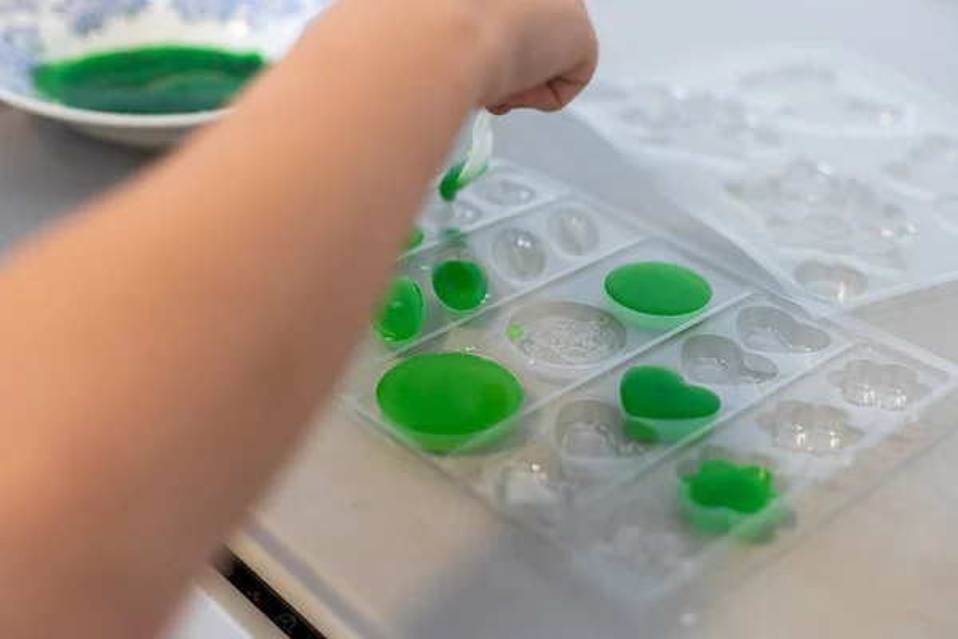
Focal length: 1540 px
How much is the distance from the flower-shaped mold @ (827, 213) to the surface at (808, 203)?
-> 0.8 centimeters
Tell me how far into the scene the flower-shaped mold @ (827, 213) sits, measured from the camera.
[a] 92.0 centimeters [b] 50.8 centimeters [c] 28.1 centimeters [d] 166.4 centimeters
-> b
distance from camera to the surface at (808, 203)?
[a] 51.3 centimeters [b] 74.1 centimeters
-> a
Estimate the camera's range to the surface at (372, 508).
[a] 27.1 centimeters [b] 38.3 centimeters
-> b
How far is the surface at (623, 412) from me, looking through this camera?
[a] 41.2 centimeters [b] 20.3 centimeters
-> a
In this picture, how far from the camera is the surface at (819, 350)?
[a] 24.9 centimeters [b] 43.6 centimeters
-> b
